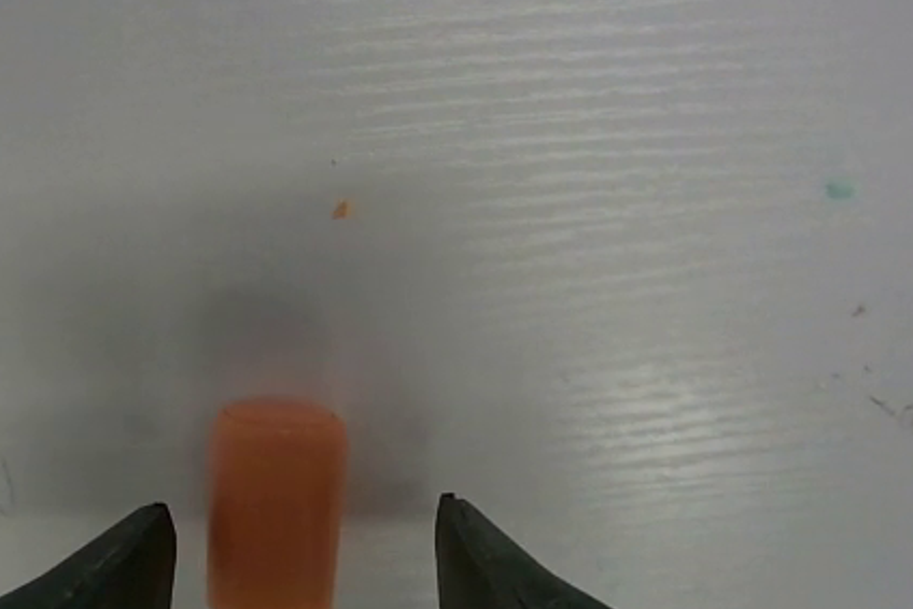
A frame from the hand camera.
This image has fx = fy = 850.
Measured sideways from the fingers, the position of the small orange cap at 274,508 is 0.5 cm to the left.
